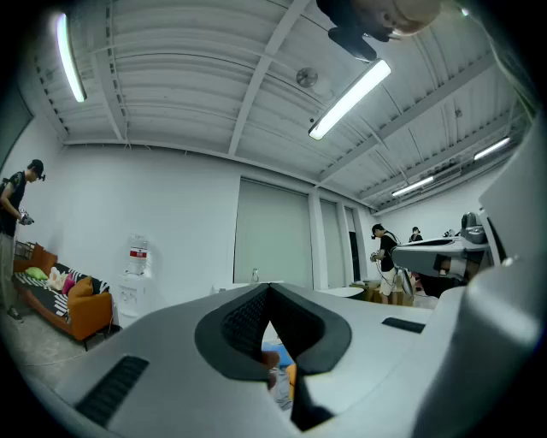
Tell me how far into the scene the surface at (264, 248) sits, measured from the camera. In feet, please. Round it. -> Estimated at 6 ft.
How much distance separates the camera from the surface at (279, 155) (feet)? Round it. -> Close to 7 ft.
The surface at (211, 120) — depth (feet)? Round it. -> I'd say 5 ft.
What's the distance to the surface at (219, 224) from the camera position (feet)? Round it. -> 5 ft.
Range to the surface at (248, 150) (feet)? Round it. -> The surface at (248, 150) sits about 6 ft away.
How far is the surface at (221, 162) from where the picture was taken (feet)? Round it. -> It's roughly 6 ft from the lens.
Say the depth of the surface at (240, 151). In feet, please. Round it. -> 6 ft, roughly.
